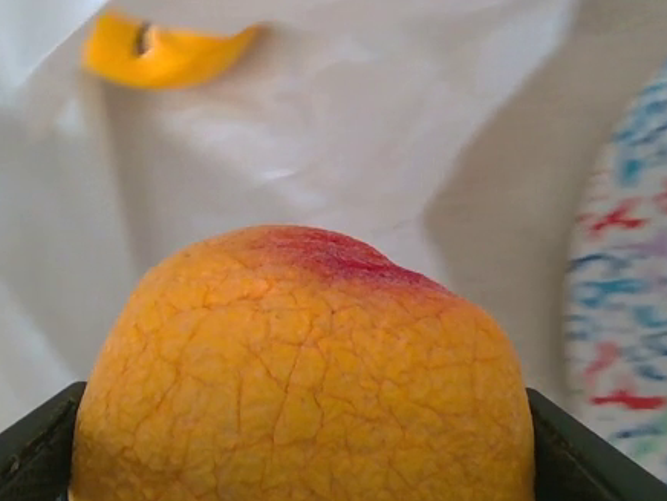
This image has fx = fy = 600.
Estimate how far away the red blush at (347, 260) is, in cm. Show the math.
Physical size ≈ 2.4 cm
Endpoints: (269, 232), (418, 287)
Size in pixels = √((418 − 269)² + (287 − 232)²) = 159 px
Depth = focal length × physical size ÷ size in pixels = 600 × 2.4 ÷ 159 = 9.1 cm
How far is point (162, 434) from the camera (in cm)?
7.3
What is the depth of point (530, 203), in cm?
19.8
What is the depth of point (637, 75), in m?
0.198
